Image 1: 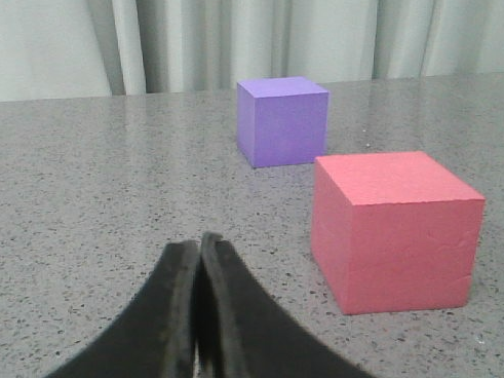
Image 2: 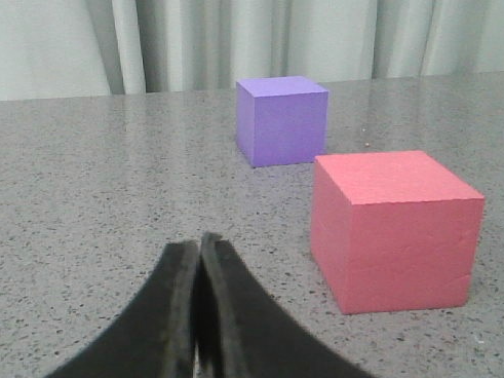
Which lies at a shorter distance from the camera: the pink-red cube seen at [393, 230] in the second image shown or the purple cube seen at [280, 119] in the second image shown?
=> pink-red cube
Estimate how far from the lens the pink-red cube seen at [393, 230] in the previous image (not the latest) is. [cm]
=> 22.6
